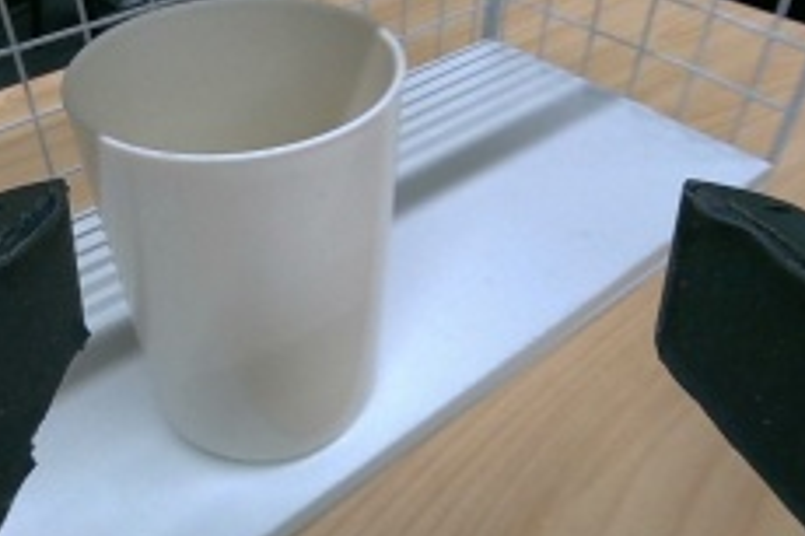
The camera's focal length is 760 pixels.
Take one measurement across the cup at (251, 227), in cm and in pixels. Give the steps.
True size ≈ 6.1 cm
Endpoints: (104, 214), (387, 240)
Apparent size = √((387 - 104)² + (240 - 214)²) = 284 px
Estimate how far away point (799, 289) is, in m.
0.070
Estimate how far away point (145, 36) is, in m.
0.179
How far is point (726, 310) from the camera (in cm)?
7.9
